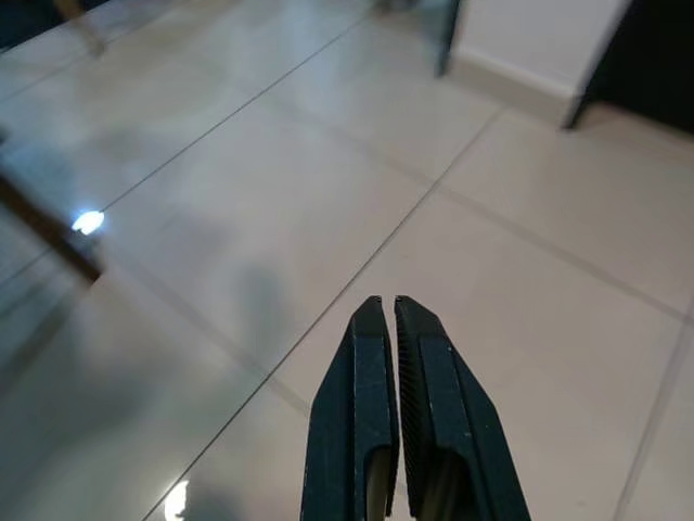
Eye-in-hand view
Distance between pixel (406, 331) and pixel (457, 39) please
Report lengths in mm. Just the number.
Answer:
1141
Is pixel (406, 331) out past 58 mm from the camera? Write 1 for yes and 0 for no.
Answer:
1
whether pixel (159, 169) is farther from the viewer than pixel (189, 365)
Write 1 for yes and 0 for no.
Answer:
1
Guess how far pixel (358, 248) is from the lens. Report lengths in mm. Just the number.
Answer:
892
So how far away from us is pixel (341, 295) in this picture (mm)? Just the number.
Answer:
840
Give me the depth of pixel (457, 39). Report lengths in mm. Just the number.
Answer:
1060
From the camera, how far is pixel (153, 186) (mm)? Just the number.
Answer:
979
What's the 3D distance pixel (159, 169) to pixel (153, 186) (mm)? Just the number.
Answer:
49
